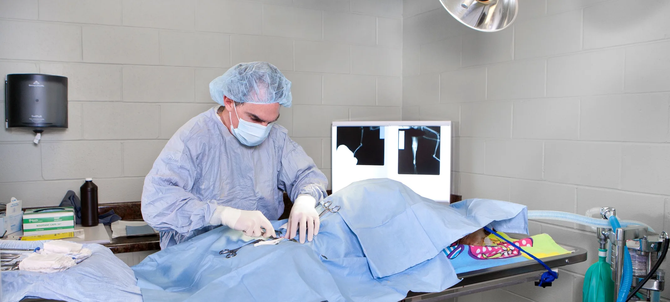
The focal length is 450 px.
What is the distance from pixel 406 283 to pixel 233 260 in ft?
1.73

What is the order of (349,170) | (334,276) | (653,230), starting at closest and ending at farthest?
(334,276), (653,230), (349,170)

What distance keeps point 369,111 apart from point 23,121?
77.9 inches

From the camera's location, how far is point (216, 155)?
5.93 ft

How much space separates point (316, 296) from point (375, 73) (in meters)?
2.14

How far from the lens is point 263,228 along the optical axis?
60.8 inches

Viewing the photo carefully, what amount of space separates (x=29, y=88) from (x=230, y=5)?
113cm

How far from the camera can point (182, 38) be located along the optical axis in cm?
254

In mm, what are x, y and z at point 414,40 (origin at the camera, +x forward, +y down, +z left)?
(3068, -757, -547)

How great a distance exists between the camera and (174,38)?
8.28 ft

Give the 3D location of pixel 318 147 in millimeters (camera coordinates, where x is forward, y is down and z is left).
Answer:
(2938, -24, 108)

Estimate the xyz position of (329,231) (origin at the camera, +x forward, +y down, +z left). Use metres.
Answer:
(1.53, 0.28, 0.02)

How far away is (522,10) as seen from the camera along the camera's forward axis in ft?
7.60

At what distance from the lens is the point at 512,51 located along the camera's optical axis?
2.38 meters

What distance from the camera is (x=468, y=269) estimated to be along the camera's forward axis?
57.7 inches

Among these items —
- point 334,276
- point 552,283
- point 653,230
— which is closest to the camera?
point 334,276

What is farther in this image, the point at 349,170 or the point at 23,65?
the point at 349,170

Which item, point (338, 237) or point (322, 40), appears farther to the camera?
point (322, 40)

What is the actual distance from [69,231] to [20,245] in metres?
0.73

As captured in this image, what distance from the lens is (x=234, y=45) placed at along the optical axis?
267 cm

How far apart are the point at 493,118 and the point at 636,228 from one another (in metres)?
1.03

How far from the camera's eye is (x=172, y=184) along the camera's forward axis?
5.24 feet

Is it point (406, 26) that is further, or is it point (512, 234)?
point (406, 26)
